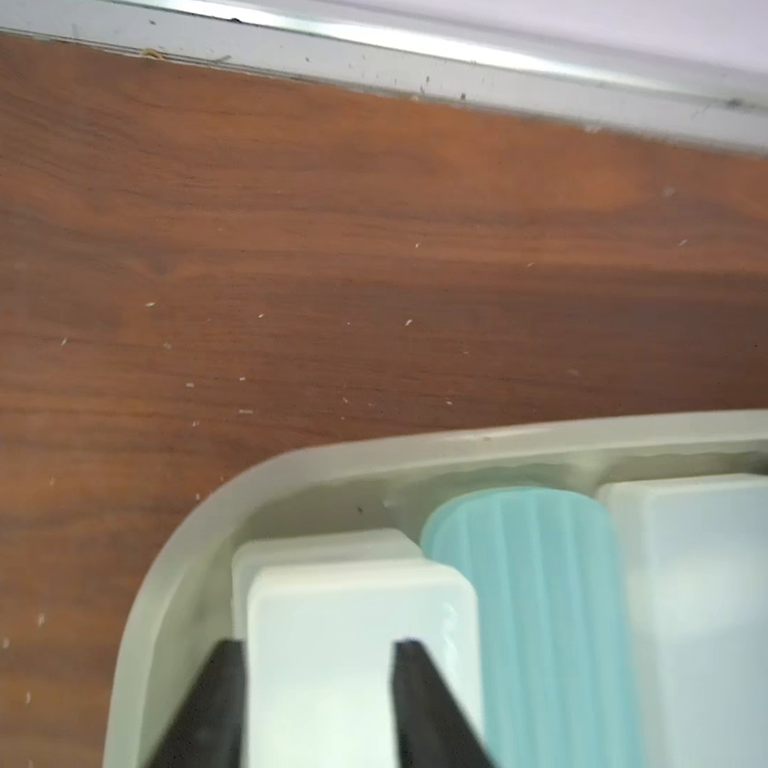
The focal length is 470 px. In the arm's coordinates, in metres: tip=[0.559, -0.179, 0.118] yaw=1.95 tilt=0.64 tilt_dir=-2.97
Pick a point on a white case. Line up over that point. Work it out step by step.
White case: pixel (373, 604)
Spot straight below the gripper: (294, 575)
Gap right in the picture ≈ 0.025 m
Gap up in the picture ≈ -0.009 m
Picture right, in the arm's axes = (cos(yaw), sin(yaw)) = (cos(1.95), sin(1.95)) = (-0.370, 0.929)
Picture up, in the arm's axes = (-sin(yaw), cos(yaw)) = (-0.929, -0.370)
Move = gap right × picture right + gap up × picture up = 0.025 × (-0.370, 0.929) + (-0.009) × (-0.929, -0.370) = (-0.001, 0.027) m
New position = tip + move = (0.559, -0.179) + (-0.001, 0.027) = (0.558, -0.152) m
Distance to move = √((-0.001)² + 0.027²) = 0.027 m
Lined up to begin with (within 0.02 m)? 0.027 ≥ 0.02, so no
